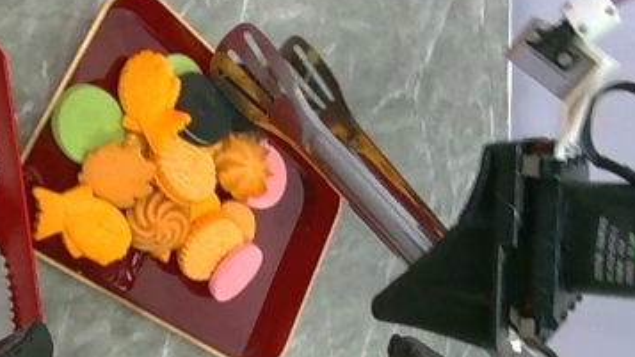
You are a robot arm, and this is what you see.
Query: Does a push to the left in the image carry the orange cookie near (x=118, y=171) toward or away from the pink cookie near (x=241, y=263)?
Result: away from
Query: Which side of the orange cookie near (x=118, y=171), right or left in the image, would need padding to protect it from a sideways knock against the pink cookie near (x=241, y=263)?
Result: right
